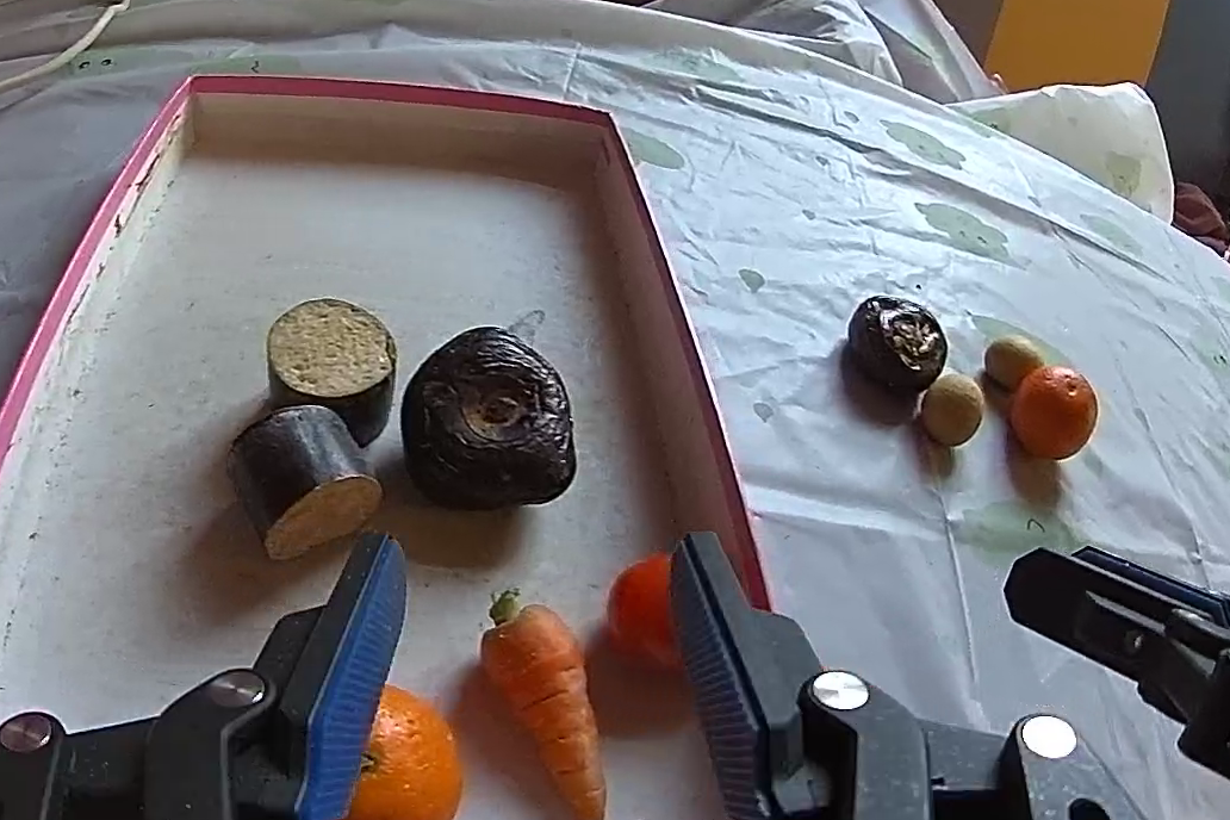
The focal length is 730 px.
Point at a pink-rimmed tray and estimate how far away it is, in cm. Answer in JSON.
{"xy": [105, 573], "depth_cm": 15.8}
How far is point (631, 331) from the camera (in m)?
0.255
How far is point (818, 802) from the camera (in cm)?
6.3
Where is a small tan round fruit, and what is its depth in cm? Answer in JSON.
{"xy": [952, 402], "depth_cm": 24.2}
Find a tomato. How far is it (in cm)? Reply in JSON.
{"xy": [641, 633], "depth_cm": 16.0}
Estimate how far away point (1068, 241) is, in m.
0.394
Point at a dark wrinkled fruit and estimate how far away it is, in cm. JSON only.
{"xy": [482, 412], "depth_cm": 18.8}
